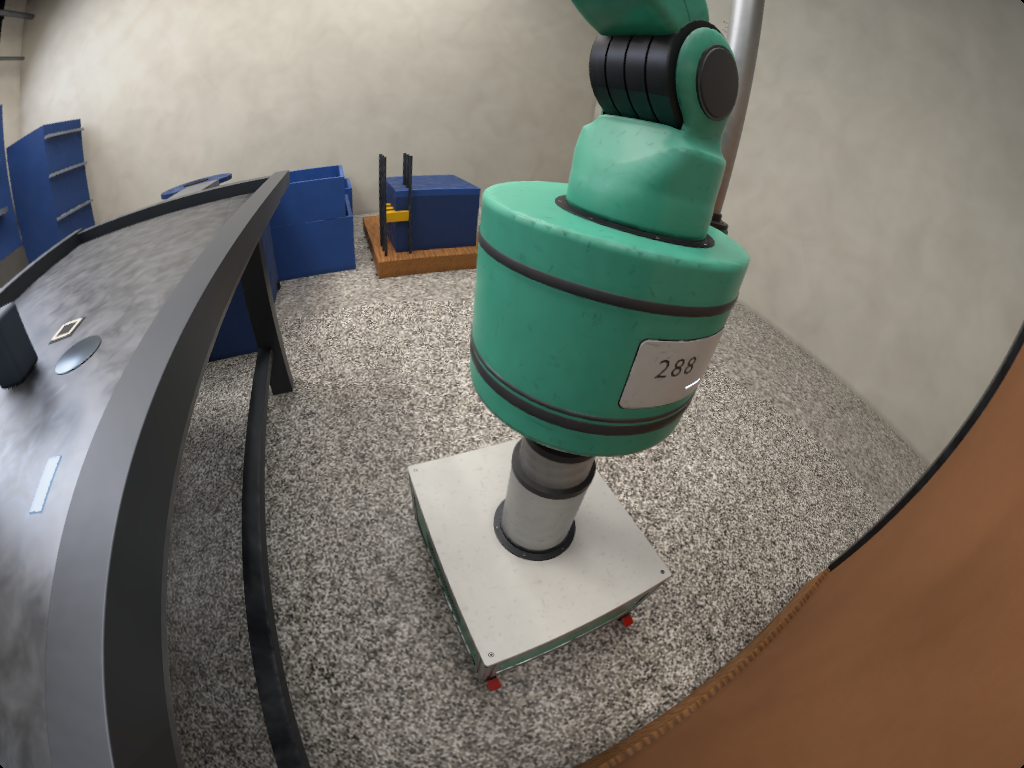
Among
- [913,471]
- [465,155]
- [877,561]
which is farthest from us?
[465,155]

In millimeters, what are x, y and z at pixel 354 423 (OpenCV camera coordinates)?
(-643, 161, 1476)

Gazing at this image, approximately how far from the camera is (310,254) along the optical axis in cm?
241.9

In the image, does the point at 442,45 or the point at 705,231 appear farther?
the point at 442,45

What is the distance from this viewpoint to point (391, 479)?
129.3 cm

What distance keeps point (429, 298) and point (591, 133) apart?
83.71 inches

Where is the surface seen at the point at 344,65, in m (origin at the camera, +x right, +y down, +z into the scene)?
(-1.729, -3.288, 2.737)

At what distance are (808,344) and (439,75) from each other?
4.528 meters

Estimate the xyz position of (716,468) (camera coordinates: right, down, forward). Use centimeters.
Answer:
(89.5, 37.0, 149.4)

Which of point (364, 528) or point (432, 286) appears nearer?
point (364, 528)

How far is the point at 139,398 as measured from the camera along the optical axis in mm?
212

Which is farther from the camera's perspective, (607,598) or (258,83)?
(258,83)

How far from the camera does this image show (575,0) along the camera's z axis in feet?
0.770

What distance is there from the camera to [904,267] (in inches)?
63.12

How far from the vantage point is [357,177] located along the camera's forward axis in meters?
3.623

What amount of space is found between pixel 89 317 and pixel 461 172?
442.6cm

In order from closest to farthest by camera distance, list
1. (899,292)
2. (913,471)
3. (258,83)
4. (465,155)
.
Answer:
(913,471) → (899,292) → (258,83) → (465,155)

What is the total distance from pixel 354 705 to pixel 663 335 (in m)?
1.090

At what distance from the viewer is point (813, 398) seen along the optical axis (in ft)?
6.684

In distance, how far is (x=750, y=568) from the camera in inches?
43.65

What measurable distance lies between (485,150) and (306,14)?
2.710 m

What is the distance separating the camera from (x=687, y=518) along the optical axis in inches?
50.50

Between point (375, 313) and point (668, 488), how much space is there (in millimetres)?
1827
